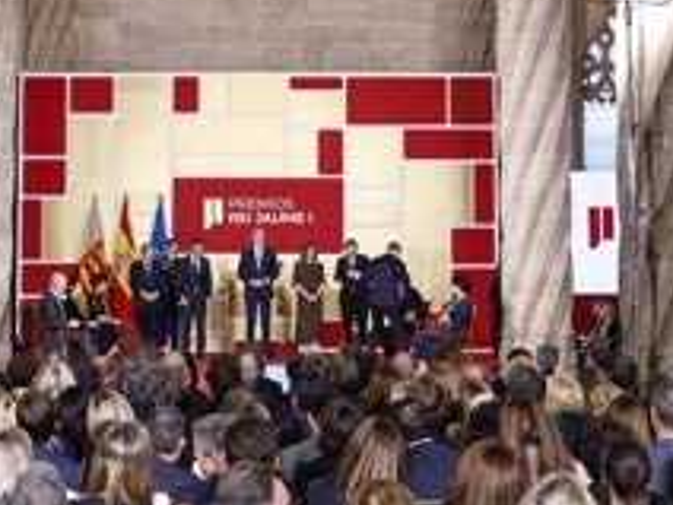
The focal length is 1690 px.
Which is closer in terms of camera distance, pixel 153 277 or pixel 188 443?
pixel 188 443

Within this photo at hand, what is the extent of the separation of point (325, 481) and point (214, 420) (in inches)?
21.6

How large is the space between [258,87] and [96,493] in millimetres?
17957

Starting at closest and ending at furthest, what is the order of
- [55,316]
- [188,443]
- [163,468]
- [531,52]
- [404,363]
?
1. [163,468]
2. [188,443]
3. [404,363]
4. [531,52]
5. [55,316]

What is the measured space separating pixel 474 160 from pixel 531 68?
650 cm

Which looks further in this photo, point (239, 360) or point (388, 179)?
point (388, 179)

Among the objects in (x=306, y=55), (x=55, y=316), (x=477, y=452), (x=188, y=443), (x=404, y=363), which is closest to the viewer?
(x=477, y=452)

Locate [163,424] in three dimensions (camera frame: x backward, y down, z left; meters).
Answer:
(-7.18, 0.72, 0.73)

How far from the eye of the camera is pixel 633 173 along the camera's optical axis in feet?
42.0

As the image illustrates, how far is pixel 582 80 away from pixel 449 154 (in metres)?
3.11

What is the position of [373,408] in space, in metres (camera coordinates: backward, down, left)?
(-9.40, 0.85, -0.20)

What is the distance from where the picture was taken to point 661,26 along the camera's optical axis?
42.5ft

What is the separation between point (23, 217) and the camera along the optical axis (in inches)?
934

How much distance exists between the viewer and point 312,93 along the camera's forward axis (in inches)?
939

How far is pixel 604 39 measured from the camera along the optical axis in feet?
85.9

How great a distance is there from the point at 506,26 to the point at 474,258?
22.5 ft

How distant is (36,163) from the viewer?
77.7 feet

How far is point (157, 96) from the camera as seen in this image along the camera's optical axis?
933 inches

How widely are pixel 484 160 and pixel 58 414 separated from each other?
16.6 metres

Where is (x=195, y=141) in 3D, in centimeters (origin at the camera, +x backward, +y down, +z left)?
(-2386, -158, 201)

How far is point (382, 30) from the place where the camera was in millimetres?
26057

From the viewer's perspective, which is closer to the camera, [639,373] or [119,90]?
[639,373]

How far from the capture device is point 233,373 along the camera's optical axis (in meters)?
10.6
